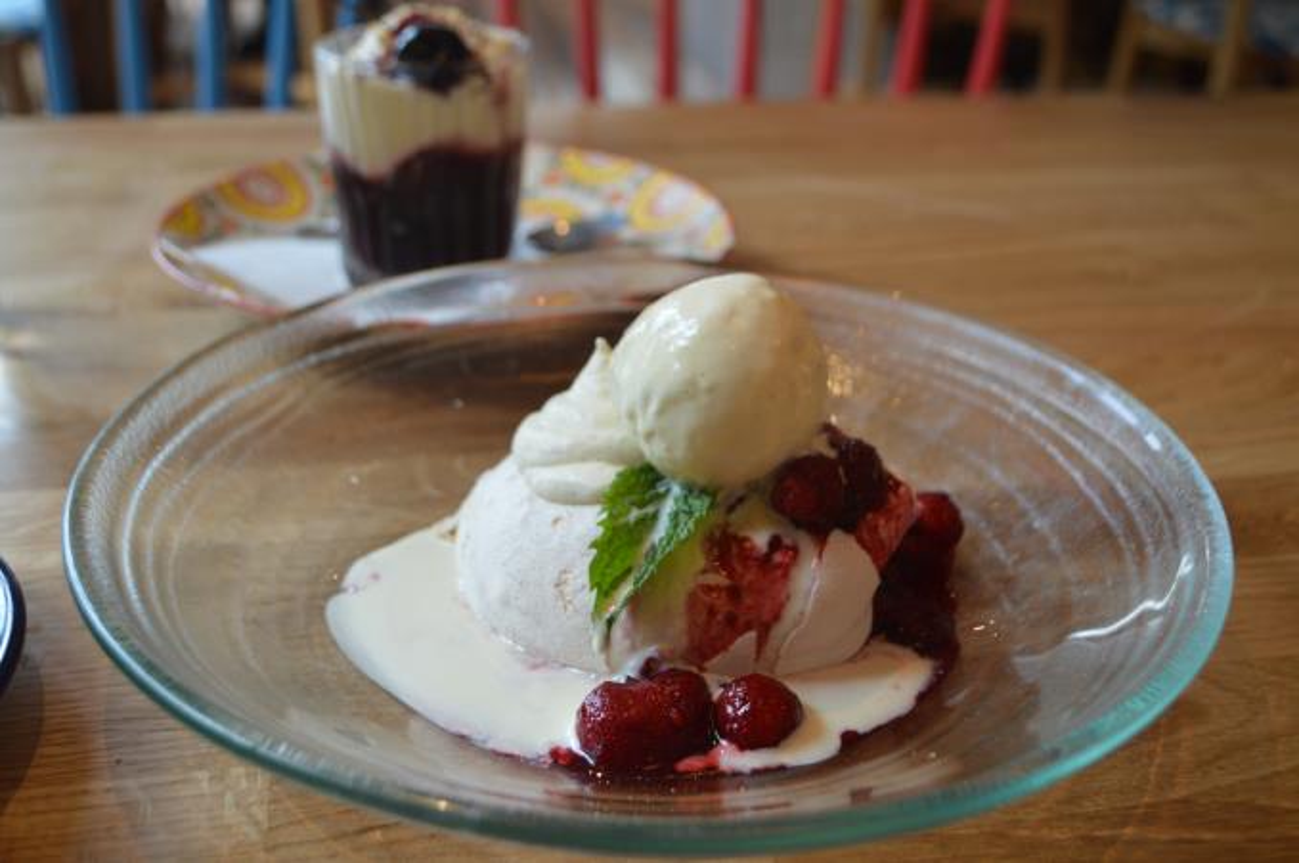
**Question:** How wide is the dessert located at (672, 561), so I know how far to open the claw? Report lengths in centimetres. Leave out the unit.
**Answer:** 14.5

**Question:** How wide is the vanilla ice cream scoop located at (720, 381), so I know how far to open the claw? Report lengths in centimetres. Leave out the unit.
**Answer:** 4.9

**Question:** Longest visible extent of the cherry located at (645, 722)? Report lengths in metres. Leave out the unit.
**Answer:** 0.030

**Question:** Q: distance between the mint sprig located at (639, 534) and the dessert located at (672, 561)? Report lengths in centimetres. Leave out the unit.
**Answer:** 1.1

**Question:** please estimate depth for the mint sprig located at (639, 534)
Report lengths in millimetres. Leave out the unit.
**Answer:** 446

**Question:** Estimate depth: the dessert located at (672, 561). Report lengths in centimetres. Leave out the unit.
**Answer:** 44.2

